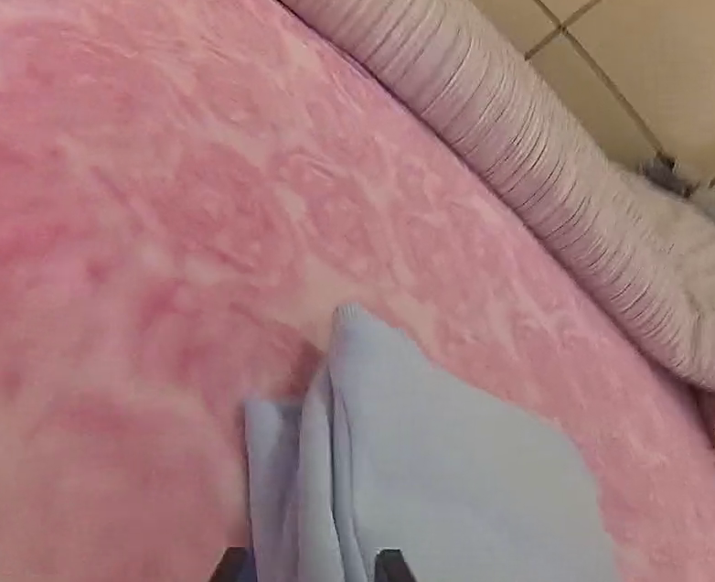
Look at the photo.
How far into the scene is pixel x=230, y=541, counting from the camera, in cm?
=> About 21.6 cm
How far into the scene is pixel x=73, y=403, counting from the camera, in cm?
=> About 20.3 cm
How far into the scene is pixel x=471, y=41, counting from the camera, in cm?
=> About 80.7 cm
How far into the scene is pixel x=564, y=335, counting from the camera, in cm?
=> About 73.6 cm
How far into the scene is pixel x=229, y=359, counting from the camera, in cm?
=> About 28.2 cm
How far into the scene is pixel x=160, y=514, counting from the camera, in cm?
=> About 20.1 cm
